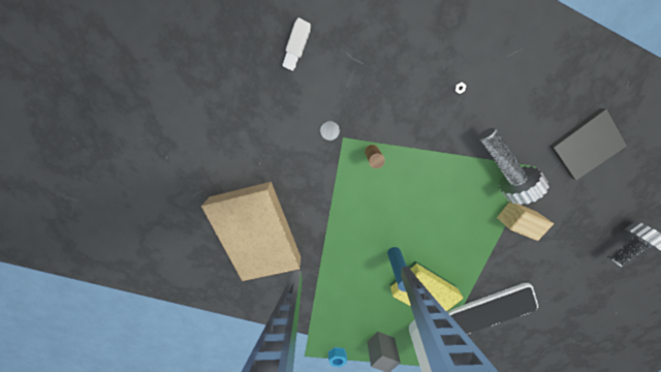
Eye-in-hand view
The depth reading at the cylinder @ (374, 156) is 29 cm.
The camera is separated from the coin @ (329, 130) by 32 cm.
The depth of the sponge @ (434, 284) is 39 cm.
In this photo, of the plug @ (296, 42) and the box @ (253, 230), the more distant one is the box.
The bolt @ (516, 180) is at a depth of 32 cm.
